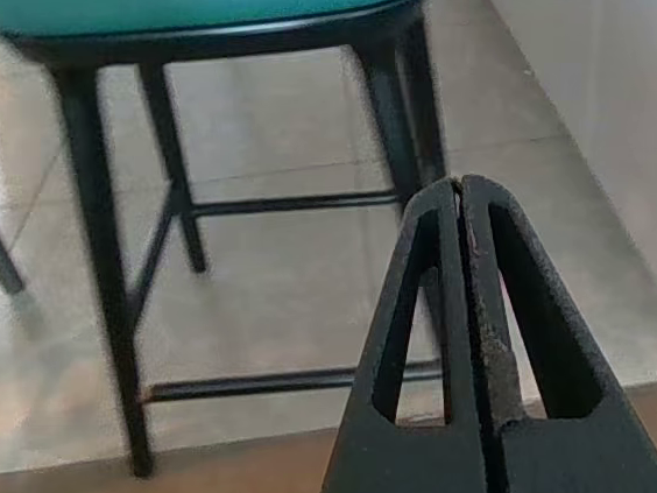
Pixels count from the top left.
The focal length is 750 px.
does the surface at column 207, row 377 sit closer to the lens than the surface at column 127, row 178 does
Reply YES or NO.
YES
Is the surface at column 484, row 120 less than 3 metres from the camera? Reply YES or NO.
YES
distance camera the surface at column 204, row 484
~0.87 metres
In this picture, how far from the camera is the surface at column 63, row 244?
~1.27 metres
